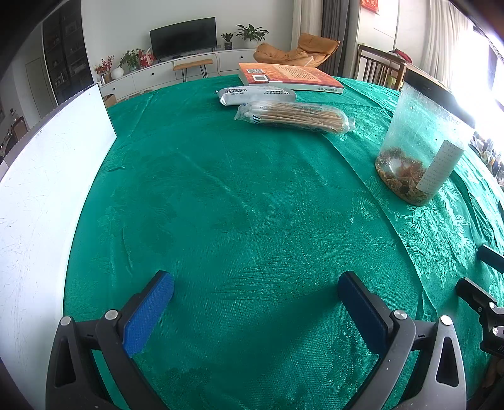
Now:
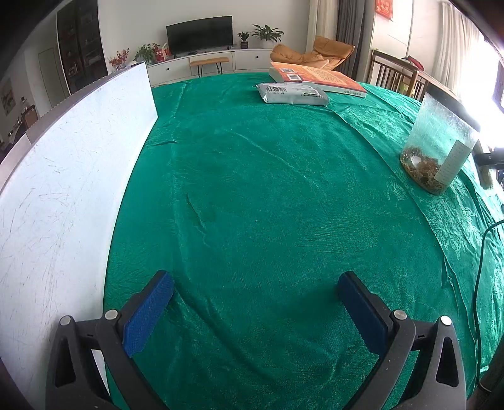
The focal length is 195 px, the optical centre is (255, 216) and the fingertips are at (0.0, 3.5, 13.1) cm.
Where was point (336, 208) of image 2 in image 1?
[276, 241]
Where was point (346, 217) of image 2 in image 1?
[287, 253]
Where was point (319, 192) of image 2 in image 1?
[256, 221]
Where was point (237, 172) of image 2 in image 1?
[171, 202]
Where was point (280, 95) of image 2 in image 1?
[239, 95]
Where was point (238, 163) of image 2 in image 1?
[173, 190]
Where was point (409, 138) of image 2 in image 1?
[387, 138]
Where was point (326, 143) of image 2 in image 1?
[279, 154]
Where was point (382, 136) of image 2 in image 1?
[355, 137]
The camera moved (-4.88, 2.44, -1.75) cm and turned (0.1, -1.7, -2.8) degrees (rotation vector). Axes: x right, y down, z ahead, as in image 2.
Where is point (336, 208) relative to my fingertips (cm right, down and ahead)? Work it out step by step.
In image 1: (276, 241)
Lens distortion: too large to triangulate
Depth ~ 14.6 cm
Right of the camera ~ 6.5 cm
Down from the camera ~ -0.7 cm
From the fingertips = (right, down, depth) - fingertips = (6.5, -0.7, 14.6) - (0.0, 3.5, 13.1) = (6.5, -4.2, 1.5) cm
Between the fingers? no
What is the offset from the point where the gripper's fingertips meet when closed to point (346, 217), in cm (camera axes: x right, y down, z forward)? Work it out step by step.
In image 1: (287, 253)
Lens distortion: too large to triangulate
Depth ~ 14.1 cm
Right of the camera ~ 7.2 cm
Down from the camera ~ 0.0 cm
From the fingertips = (right, down, depth) - fingertips = (7.2, 0.0, 14.1) - (0.0, 3.5, 13.1) = (7.2, -3.5, 1.0) cm
Between the fingers? no
